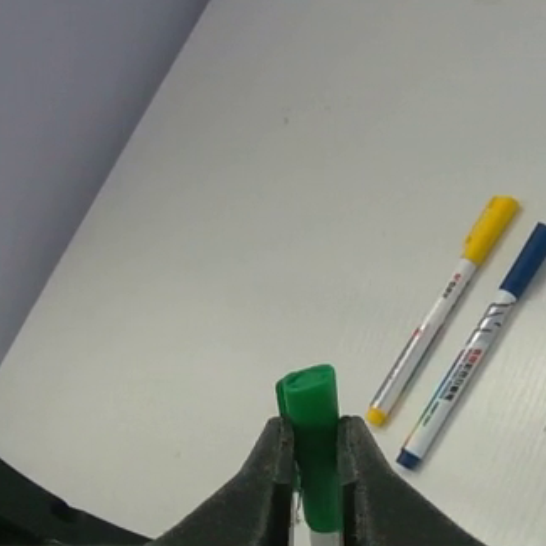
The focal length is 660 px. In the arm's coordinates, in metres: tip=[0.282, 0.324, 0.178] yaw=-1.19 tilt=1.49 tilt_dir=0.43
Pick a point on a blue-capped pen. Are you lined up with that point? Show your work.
Blue-capped pen: at (543, 236)
Going straight down, the gripper lands at: (316, 431)
Offset right in the picture ≈ 0.031 m
Offset up in the picture ≈ 0.162 m
Picture right, in the arm's axes = (cos(yaw), sin(yaw)) = (cos(-1.19), sin(-1.19)) = (0.372, -0.928)
Picture up, in the arm's axes = (-sin(yaw), cos(yaw)) = (0.928, 0.372)
Move = offset right * picture right + offset up * picture up = 0.031 * (0.372, -0.928) + 0.162 * (0.928, 0.372) = (0.162, 0.031) m
New position = tip + move = (0.282, 0.324) + (0.162, 0.031) = (0.444, 0.355) m
Length of the move = sqrt(0.162^2 + 0.031^2) = 0.165 m
Lined up (within 0.02 m)? 0.165 >= 0.02, so no
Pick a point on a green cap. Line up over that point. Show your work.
Green cap: at (308, 390)
Going straight down, the gripper lands at: (316, 431)
Offset right in the picture ≈ 0.007 m
Offset up in the picture ≈ 0.002 m
Picture right, in the arm's axes = (cos(yaw), sin(yaw)) = (cos(-1.19), sin(-1.19)) = (0.372, -0.928)
Picture up, in the arm's axes = (-sin(yaw), cos(yaw)) = (0.928, 0.372)
Move = offset right * picture right + offset up * picture up = 0.007 * (0.372, -0.928) + 0.002 * (0.928, 0.372) = (0.004, -0.006) m
New position = tip + move = (0.282, 0.324) + (0.004, -0.006) = (0.286, 0.318) m
Length of the move = sqrt(0.004^2 + (-0.006)^2) = 0.007 m
Lined up already (within 0.02 m)? 0.007 < 0.02, so yes
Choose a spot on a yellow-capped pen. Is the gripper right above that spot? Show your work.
Yellow-capped pen: at (503, 209)
Going straight down, the gripper lands at: (316, 431)
Offset right in the picture ≈ 0.015 m
Offset up in the picture ≈ 0.190 m
Picture right, in the arm's axes = (cos(yaw), sin(yaw)) = (cos(-1.19), sin(-1.19)) = (0.372, -0.928)
Picture up, in the arm's axes = (-sin(yaw), cos(yaw)) = (0.928, 0.372)
Move = offset right * picture right + offset up * picture up = 0.015 * (0.372, -0.928) + 0.190 * (0.928, 0.372) = (0.182, 0.057) m
New position = tip + move = (0.282, 0.324) + (0.182, 0.057) = (0.464, 0.381) m
Length of the move = sqrt(0.182^2 + 0.057^2) = 0.191 m
Lined up (within 0.02 m)? 0.191 >= 0.02, so no
